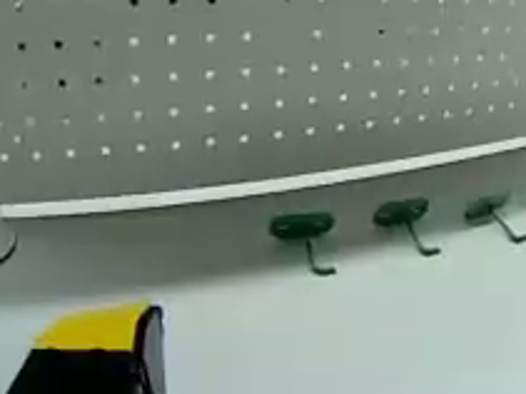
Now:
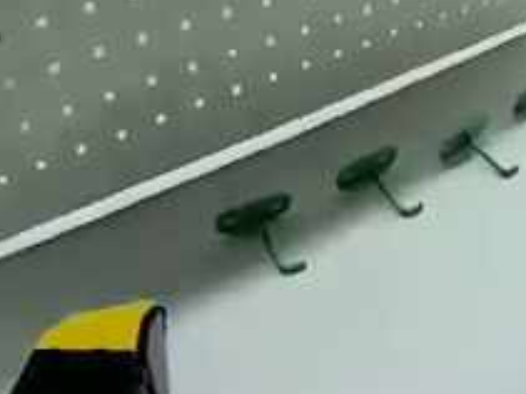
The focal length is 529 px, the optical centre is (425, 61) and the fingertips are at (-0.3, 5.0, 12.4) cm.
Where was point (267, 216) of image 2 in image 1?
[312, 231]
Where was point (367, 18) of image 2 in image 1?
[425, 97]
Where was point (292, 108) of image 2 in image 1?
[350, 158]
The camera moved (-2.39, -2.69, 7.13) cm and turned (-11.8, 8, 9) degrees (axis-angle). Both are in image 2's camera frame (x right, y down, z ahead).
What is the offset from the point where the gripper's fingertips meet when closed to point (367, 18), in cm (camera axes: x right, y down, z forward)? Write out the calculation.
In image 1: (425, 97)
Lens distortion: small
Corrected for the turn = (425, 97) rotated by (11.8, -8, -9) degrees = (348, -7)
Parallax in y = -7 - 18 = -25 px
Pixels from centre = -7 - 61 = -68 px
Depth = (focal length * move down - pixels from centre * move ahead) / parallax = (529 * (-2.69) - (-68) * 7.13) / (-25) = (-1423.01 - (-484.84)) / (-25) = -938.17 / (-25) = 37.5 cm
Right of the camera = (x - centre x) * depth / focal length = (367 - 425) * 37.5 / 529 = -4.1 cm
Down from the camera = (y - centre y) * depth / focal length = (18 - 61) * 37.5 / 529 = -3.0 cm
Offset = (right, down, depth) - fingertips = (-4.1, -3.0, 37.5) - (-0.3, 5.0, 12.4) = (-3.8, -8.0, 25.1) cm
Would closing now pinch that exact spot? no
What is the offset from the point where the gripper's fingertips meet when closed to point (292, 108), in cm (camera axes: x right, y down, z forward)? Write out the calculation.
In image 1: (350, 158)
Lens distortion: small
Corrected for the turn = (350, 158) rotated by (11.8, -8, -9) degrees = (283, 66)
Parallax in y = 66 - 108 = -42 px
Pixels from centre = 66 - 61 = 5 px
Depth = (focal length * move down - pixels from centre * move ahead) / parallax = (529 * (-2.69) - 5 * 7.13) / (-42) = (-1423.01 - 35.65) / (-42) = -1458.66 / (-42) = 34.7 cm
Right of the camera ≈ -8.9 cm
Down from the camera ≈ 3.2 cm
Offset = (right, down, depth) - fingertips = (-8.9, 3.2, 34.7) - (-0.3, 5.0, 12.4) = (-8.6, -1.8, 22.3) cm
Would closing now pinch that exact spot? no
